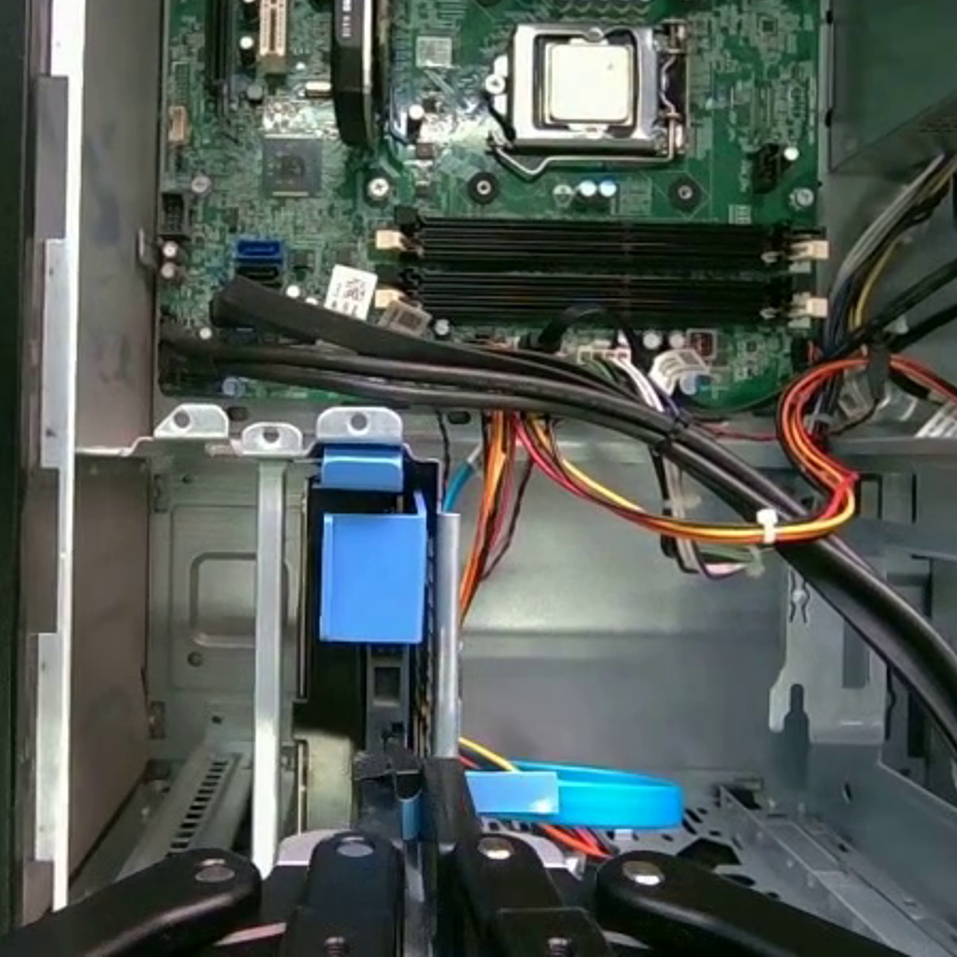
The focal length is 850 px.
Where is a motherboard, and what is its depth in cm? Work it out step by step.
Position in the image: (478, 137)
Opposite edges: (163, 170), (817, 170)
Apparent size = 817 - 163 = 654 px
True size ≈ 24.5 cm
Distance from the camera = focal length × true size / apparent size = 850 × 24.5 / 654 = 31.8 cm
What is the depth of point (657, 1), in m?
0.313
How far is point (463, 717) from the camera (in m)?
0.329
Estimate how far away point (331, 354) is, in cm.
24.7
